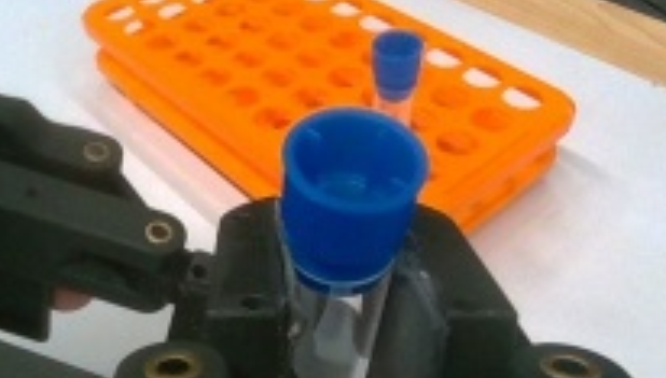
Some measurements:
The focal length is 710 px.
Question: How much farther than the blue cap at (x=354, y=192) is the spot at (x=63, y=88) from the camera? Answer in a sentence.
Answer: The extra depth of the spot at (x=63, y=88) over the blue cap at (x=354, y=192) is 34.7cm.

Question: Would the spot at (x=622, y=218) be more than 20cm from the camera in this shot?
Answer: yes

Question: What depth would a depth sensor at the camera report for the spot at (x=8, y=227)? Answer in a sentence.
Answer: The distance from the camera to the spot at (x=8, y=227) comes out to 12.0cm.

Question: Camera distance of the spot at (x=30, y=172)? Answer in a sentence.
Answer: Along the camera's viewing axis, the spot at (x=30, y=172) is 12.3cm out.

Question: please estimate depth for the spot at (x=496, y=311)
Answer in a sentence.
Answer: The spot at (x=496, y=311) is at a depth of 7.3cm.

